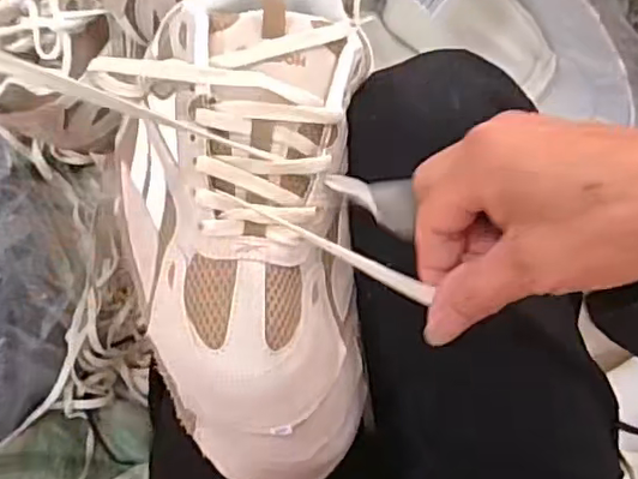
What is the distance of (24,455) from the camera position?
0.662 metres

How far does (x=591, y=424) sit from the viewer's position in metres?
0.406

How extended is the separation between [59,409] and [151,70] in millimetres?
481

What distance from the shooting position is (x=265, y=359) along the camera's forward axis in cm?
31.9

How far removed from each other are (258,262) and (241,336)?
3.6cm

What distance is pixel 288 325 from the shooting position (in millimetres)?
332

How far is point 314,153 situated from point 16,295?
45.7 cm

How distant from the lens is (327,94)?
341mm

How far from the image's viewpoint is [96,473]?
687mm

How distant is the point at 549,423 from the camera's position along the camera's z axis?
16.59 inches

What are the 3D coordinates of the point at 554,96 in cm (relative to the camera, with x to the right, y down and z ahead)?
(18.0, -10.9, 50.0)

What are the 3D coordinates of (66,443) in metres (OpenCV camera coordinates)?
(-0.239, 0.193, 0.684)

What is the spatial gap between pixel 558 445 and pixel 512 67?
266 mm

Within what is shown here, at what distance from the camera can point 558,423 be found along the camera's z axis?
41.8cm

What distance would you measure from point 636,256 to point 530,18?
309 millimetres

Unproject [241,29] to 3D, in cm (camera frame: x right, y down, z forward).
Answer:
(-3.7, -10.5, 33.7)

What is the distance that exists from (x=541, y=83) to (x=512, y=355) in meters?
0.206

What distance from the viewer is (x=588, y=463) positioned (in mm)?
404
